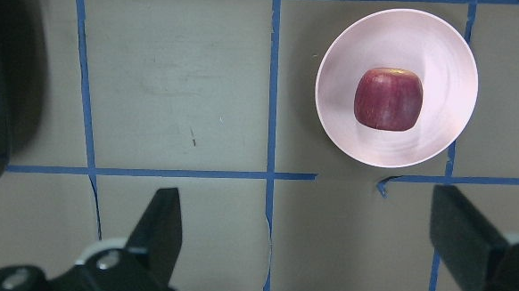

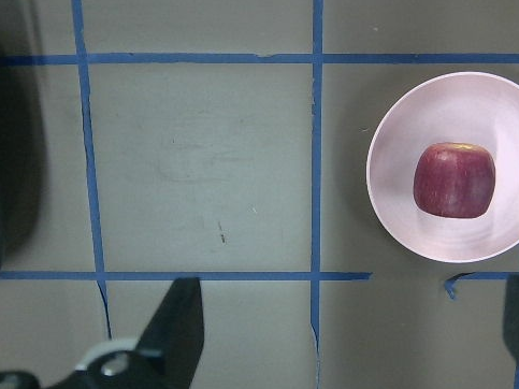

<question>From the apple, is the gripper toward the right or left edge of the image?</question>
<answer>Left</answer>
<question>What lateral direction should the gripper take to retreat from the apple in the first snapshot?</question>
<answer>Left</answer>
